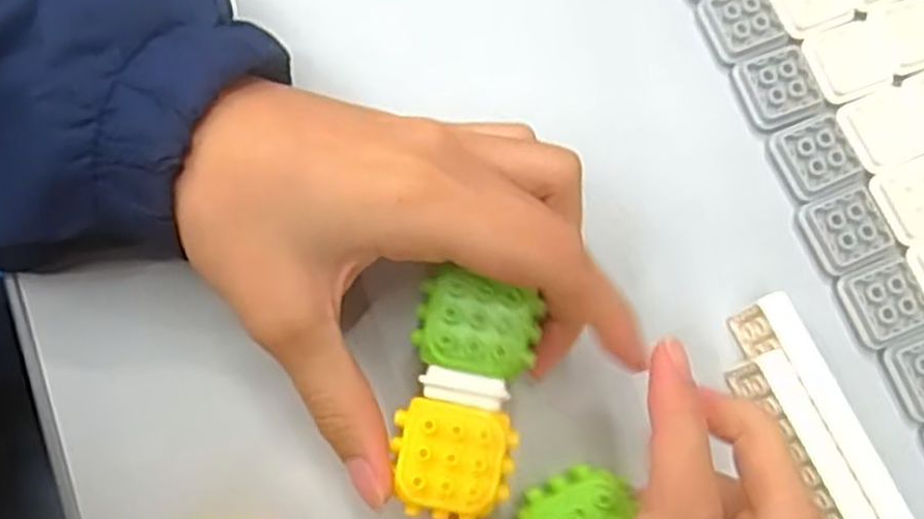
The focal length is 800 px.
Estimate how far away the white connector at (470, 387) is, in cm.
23.5
